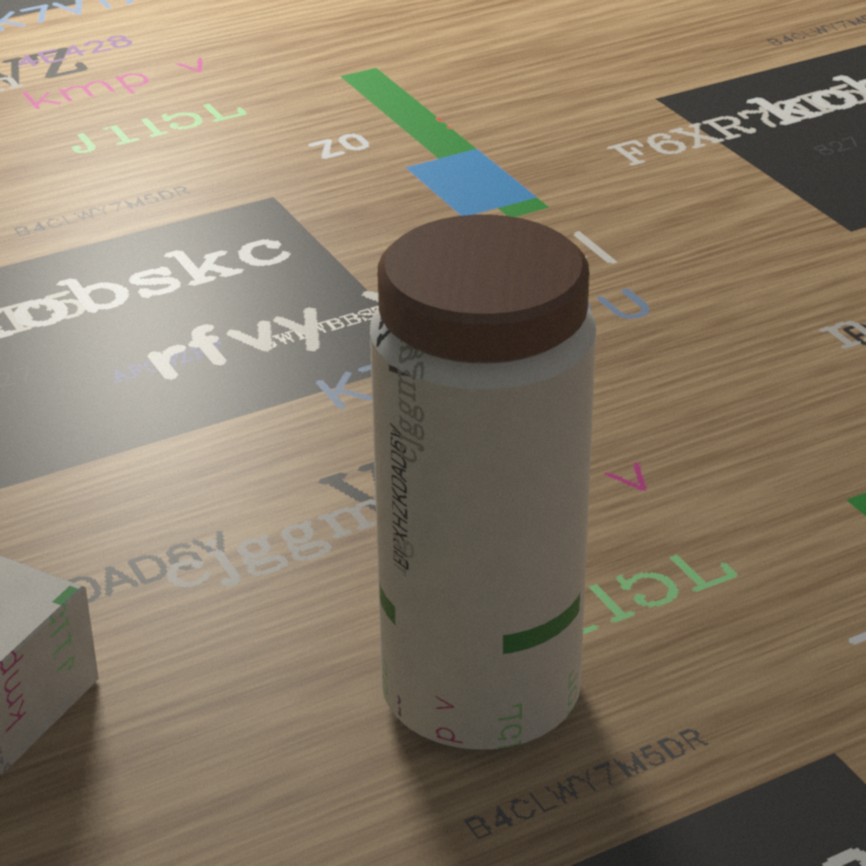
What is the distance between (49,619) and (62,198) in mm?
336

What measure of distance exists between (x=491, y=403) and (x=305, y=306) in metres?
0.30

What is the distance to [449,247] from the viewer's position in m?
0.53

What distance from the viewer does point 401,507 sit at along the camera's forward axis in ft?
1.78

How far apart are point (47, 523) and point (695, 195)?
34.0 cm

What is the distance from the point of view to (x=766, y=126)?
3.034 ft

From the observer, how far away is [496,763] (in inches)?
23.00

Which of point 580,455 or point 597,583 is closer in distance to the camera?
point 580,455

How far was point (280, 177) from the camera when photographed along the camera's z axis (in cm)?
88.8

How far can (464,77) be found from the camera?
0.97 m

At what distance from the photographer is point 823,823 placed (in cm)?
56.3

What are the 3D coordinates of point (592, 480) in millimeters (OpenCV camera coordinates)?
(56, 17, 699)

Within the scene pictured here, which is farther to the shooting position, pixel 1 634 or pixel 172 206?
pixel 172 206

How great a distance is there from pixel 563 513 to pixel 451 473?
37 millimetres

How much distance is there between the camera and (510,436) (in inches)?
20.37

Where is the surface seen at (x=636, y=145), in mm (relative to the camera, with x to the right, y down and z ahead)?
(94, -132, 911)

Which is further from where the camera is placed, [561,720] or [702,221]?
[702,221]
